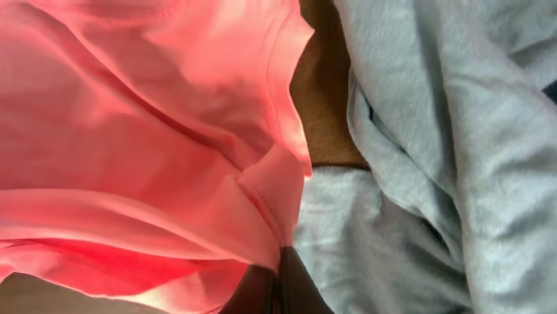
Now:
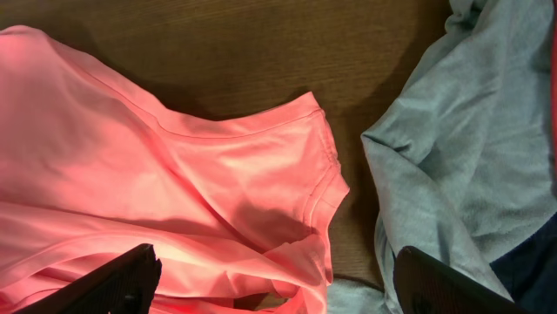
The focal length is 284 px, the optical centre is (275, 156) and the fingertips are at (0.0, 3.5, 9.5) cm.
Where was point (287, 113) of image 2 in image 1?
out of view
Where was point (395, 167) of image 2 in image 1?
out of view
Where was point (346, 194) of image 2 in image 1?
[310, 37]
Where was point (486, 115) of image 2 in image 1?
out of view
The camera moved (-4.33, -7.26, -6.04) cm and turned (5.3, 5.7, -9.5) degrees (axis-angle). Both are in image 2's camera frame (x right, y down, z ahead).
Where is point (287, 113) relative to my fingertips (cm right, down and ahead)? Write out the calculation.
Match in image 1: out of view, so can't triangulate
Depth by eye ~ 23.4 cm
Right of the camera = (x - centre x) * depth / focal length = (287 - 275) * 23.4 / 284 = 1.0 cm
Down from the camera = (y - centre y) * depth / focal length = (113 - 156) * 23.4 / 284 = -3.5 cm
Offset = (right, down, depth) - fingertips = (1.0, -3.5, 23.4) - (0.0, 3.5, 9.5) = (1.0, -7.0, 13.9) cm
Between the fingers? no
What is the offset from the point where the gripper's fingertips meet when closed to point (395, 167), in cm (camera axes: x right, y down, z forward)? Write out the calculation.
Match in image 1: out of view, so can't triangulate
Depth by eye ~ 18.4 cm
Right of the camera = (x - centre x) * depth / focal length = (395 - 275) * 18.4 / 284 = 7.8 cm
Down from the camera = (y - centre y) * depth / focal length = (167 - 156) * 18.4 / 284 = 0.7 cm
Offset = (right, down, depth) - fingertips = (7.8, 0.7, 18.4) - (0.0, 3.5, 9.5) = (7.8, -2.8, 8.9) cm
Between the fingers? no
